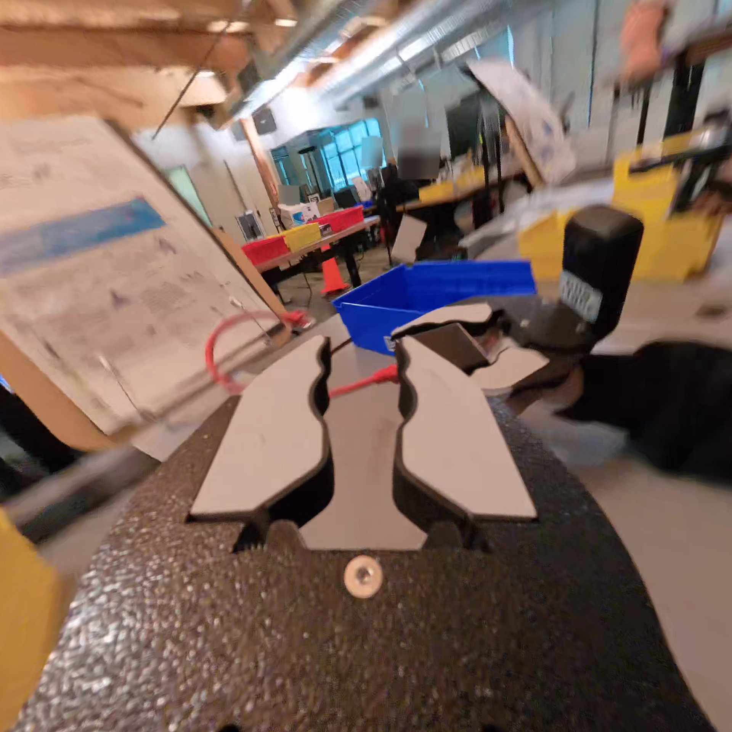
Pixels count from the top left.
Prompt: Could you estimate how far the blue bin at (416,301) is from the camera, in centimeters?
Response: 70.5 cm

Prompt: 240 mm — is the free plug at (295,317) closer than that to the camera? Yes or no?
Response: no

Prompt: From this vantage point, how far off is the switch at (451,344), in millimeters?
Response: 247 mm

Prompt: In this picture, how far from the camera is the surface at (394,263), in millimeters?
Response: 4122 mm

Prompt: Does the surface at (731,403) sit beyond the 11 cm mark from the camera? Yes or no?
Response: yes

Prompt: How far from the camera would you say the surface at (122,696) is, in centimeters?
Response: 3.8 cm

